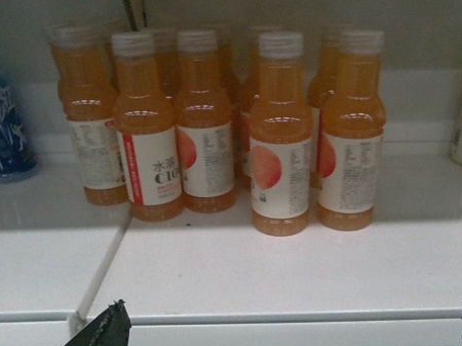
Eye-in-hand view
Operator: I'd like to know the width of the orange bottles. Use cm.
Robot: 5.8
Operator: The orange bottles — real length (cm)?
Robot: 19.6
Operator: Compute the depth of the shelf in camera coordinates. Use cm.
Robot: 38.7
